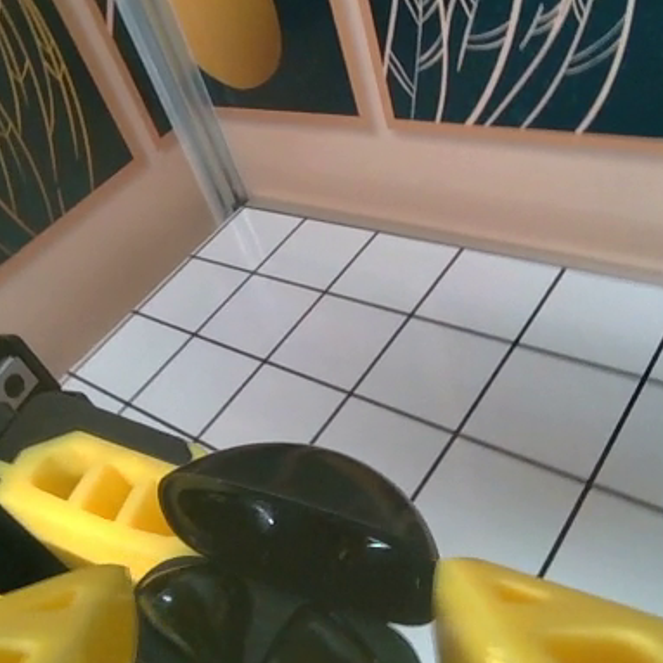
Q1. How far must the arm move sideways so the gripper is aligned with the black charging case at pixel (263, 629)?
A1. Relative to the jaws, the side-to-side position of the black charging case at pixel (263, 629) is 0.003 meters to the left.

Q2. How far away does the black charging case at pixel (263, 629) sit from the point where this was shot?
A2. The range from the camera to the black charging case at pixel (263, 629) is 0.101 meters.

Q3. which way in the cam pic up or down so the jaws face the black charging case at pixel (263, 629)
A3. To point right at the black charging case at pixel (263, 629), the image-frame shift for the gripper is down.

